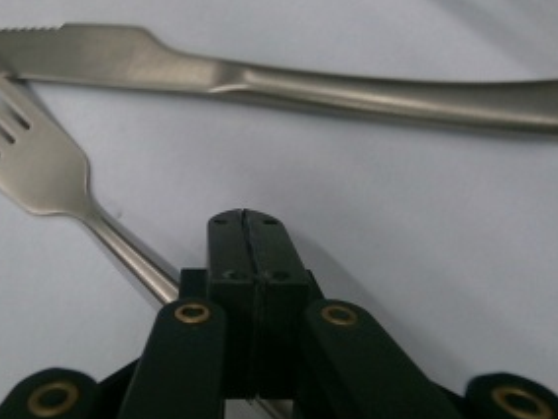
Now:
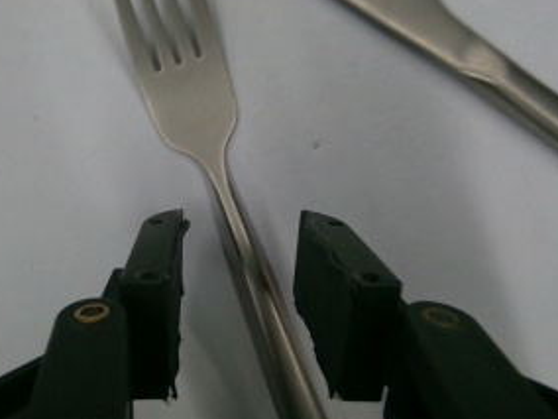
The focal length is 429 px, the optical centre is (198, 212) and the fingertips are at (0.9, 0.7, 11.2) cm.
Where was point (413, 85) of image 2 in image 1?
[183, 122]
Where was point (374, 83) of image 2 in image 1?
[148, 136]
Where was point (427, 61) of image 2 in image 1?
[185, 99]
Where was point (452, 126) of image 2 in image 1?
[238, 139]
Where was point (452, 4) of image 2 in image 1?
[183, 46]
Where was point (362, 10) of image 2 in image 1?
[108, 84]
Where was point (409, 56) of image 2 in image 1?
[166, 101]
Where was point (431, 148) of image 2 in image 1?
[230, 166]
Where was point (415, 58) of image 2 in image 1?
[173, 100]
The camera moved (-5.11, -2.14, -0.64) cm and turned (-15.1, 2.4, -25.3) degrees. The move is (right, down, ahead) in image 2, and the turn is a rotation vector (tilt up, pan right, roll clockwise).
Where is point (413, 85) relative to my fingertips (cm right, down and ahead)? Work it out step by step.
Same point in image 1: (183, 122)
Lens distortion: small
Corrected for the turn = (183, 122) rotated by (15.1, -2.4, 25.3) degrees = (233, -4)
Shift in x = 233 - 413 = -180 px
Pixels from centre = 233 - 198 = 35 px
Depth = (focal length * move right - pixels from centre * move ahead) / shift = (429 * (-5.11) - 35 * (-0.64)) / (-180) = (-2192.19 - (-22.4)) / (-180) = -2169.79 / (-180) = 12.1 cm
Right of the camera = (x - centre x) * depth / focal length = (413 - 198) * 12.1 / 429 = 6.1 cm
Down from the camera = (y - centre y) * depth / focal length = (85 - 212) * 12.1 / 429 = -3.6 cm
From the fingertips = (right, down, depth) - fingertips = (6.1, -3.6, 12.1) - (0.9, 0.7, 11.2) = (5.2, -4.3, 0.9) cm
Is that point where the fingertips would close? no
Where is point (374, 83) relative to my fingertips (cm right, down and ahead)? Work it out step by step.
Same point in image 1: (148, 136)
Lens distortion: small
Corrected for the turn = (148, 136) rotated by (15.1, -2.4, 25.3) degrees = (192, -6)
Shift in x = 192 - 374 = -182 px
Pixels from centre = 192 - 198 = -6 px
Depth = (focal length * move right - pixels from centre * move ahead) / shift = (429 * (-5.11) - (-6) * (-0.64)) / (-182) = (-2192.19 - 3.84) / (-182) = -2196.03 / (-182) = 12.1 cm
Right of the camera = (x - centre x) * depth / focal length = (374 - 198) * 12.1 / 429 = 5.0 cm
Down from the camera = (y - centre y) * depth / focal length = (83 - 212) * 12.1 / 429 = -3.6 cm
From the fingertips = (right, down, depth) - fingertips = (5.0, -3.6, 12.1) - (0.9, 0.7, 11.2) = (4.1, -4.3, 0.9) cm
Is that point where the fingertips would close? no
